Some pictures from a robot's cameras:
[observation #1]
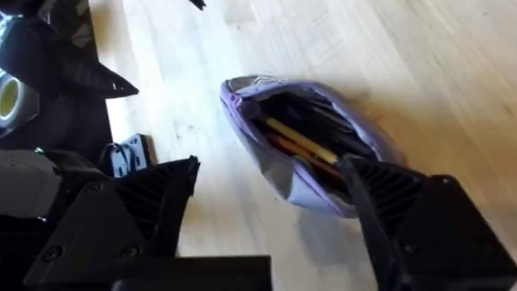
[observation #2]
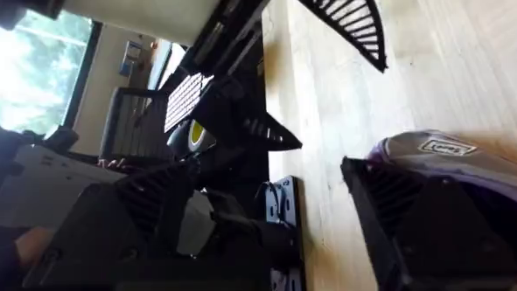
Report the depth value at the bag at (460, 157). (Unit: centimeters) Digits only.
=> 23.5
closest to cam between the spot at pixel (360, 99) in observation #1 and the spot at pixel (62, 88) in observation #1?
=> spot at pixel (62, 88) in observation #1
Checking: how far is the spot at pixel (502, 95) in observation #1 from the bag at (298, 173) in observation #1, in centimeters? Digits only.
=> 20.6
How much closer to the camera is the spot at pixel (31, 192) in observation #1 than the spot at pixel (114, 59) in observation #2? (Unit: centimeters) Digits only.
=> 190.4
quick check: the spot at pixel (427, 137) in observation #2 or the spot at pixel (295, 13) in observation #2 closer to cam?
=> spot at pixel (427, 137) in observation #2
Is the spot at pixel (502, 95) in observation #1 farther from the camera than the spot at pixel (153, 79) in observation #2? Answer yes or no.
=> no
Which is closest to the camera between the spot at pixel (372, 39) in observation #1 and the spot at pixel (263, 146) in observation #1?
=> spot at pixel (263, 146) in observation #1
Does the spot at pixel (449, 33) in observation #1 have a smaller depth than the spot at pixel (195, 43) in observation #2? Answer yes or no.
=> no
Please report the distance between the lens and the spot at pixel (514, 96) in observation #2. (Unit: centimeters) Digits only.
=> 27.3
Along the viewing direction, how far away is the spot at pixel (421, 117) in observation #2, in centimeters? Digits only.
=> 34.3
